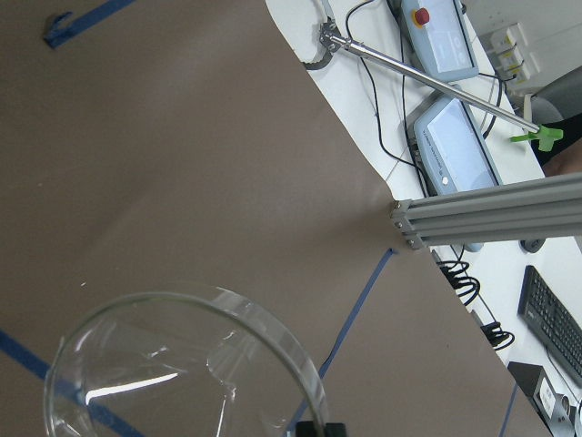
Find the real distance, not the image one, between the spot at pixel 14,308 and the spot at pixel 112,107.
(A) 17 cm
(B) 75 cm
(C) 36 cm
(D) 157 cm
A
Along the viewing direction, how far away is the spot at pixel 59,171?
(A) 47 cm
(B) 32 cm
B
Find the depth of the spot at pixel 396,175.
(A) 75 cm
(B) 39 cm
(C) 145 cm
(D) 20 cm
A
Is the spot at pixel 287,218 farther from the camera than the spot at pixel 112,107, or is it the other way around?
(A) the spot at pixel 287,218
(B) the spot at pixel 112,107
A
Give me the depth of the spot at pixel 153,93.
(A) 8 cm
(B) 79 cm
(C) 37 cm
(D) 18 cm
C
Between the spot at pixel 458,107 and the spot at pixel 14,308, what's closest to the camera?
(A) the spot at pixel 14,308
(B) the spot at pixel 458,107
A
